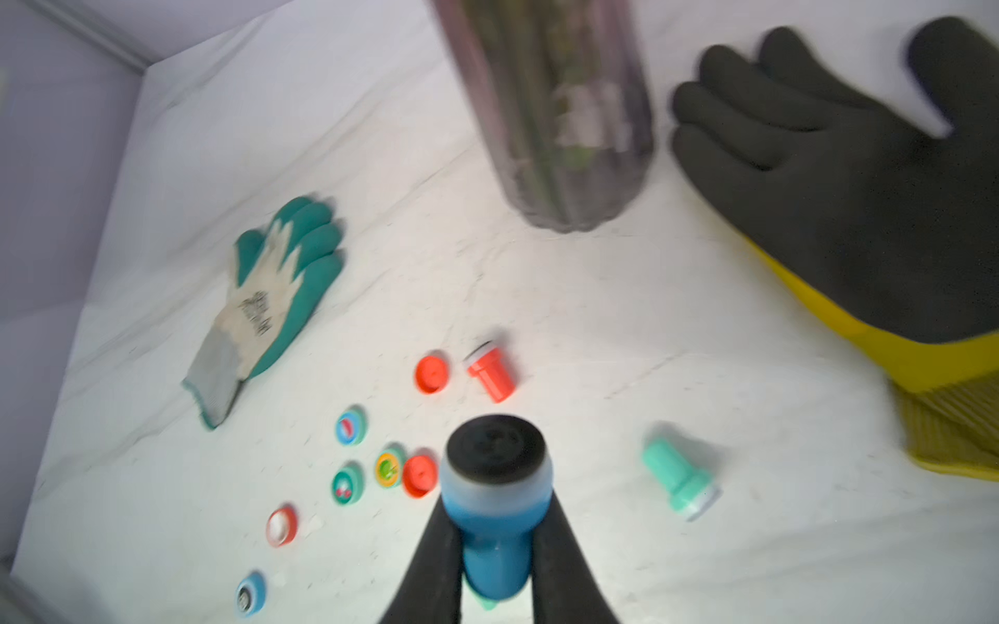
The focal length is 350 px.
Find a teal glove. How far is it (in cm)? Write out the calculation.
Location: (286, 265)
Edge pixels: (193, 396), (324, 203)
Apparent span = √((324 − 193)² + (396 − 203)²) = 233 px
Real span ≈ 23.0 cm
Distance from the camera = focal length × real span ÷ apparent span = 350 × 23.0 ÷ 233 = 34.5 cm
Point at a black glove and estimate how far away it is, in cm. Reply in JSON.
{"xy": [861, 202], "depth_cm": 17.5}
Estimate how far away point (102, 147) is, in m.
0.544
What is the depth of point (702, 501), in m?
0.171
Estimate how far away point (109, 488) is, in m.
0.401
